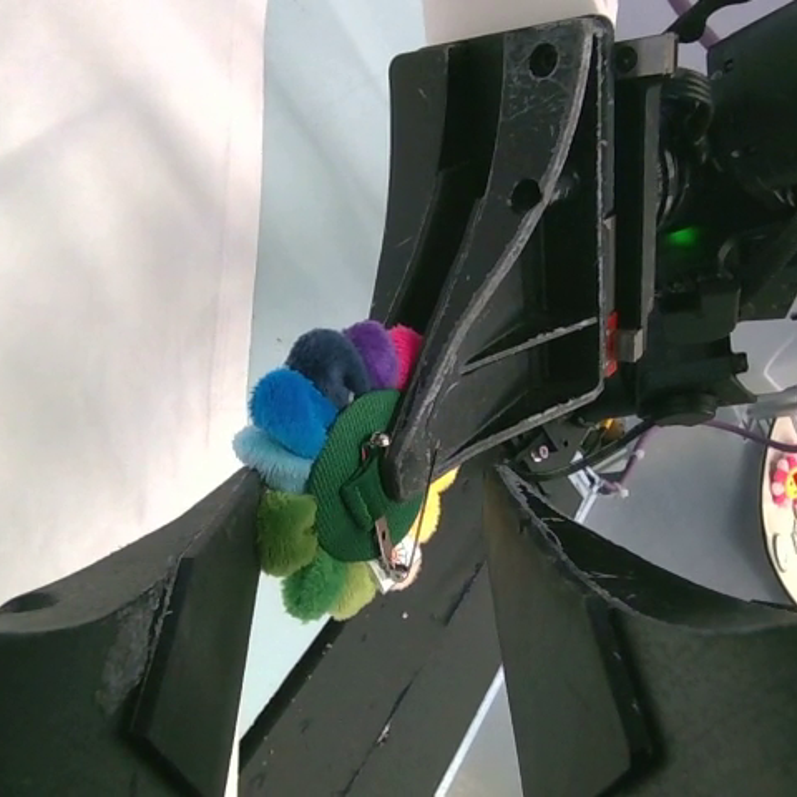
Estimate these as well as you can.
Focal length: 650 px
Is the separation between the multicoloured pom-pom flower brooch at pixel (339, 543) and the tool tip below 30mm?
yes

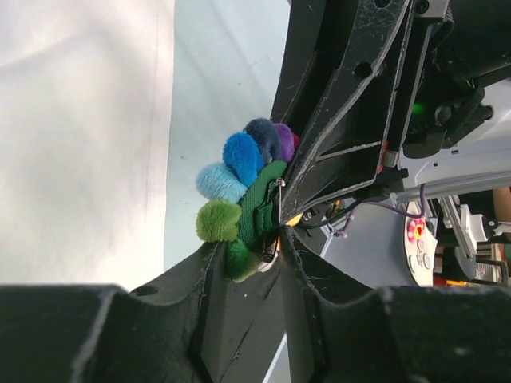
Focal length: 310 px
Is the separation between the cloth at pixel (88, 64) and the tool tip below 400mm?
yes

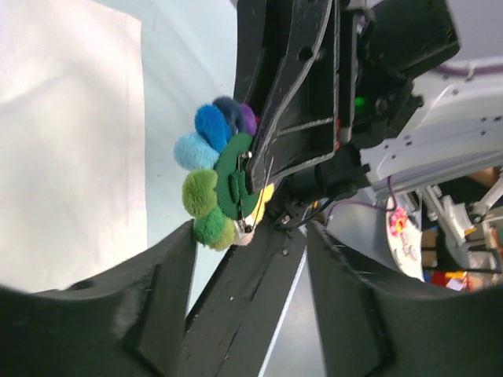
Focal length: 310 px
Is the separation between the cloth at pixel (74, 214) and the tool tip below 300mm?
yes

